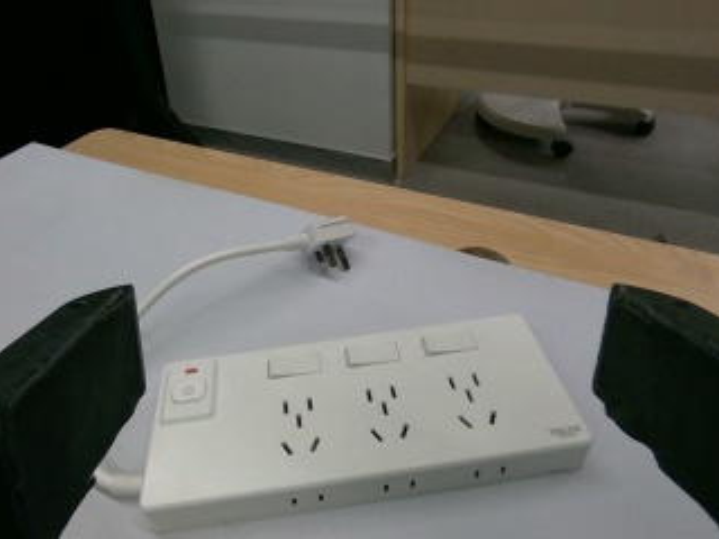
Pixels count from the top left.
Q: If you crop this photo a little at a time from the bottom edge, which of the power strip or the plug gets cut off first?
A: the power strip
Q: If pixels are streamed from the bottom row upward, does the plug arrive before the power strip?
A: no
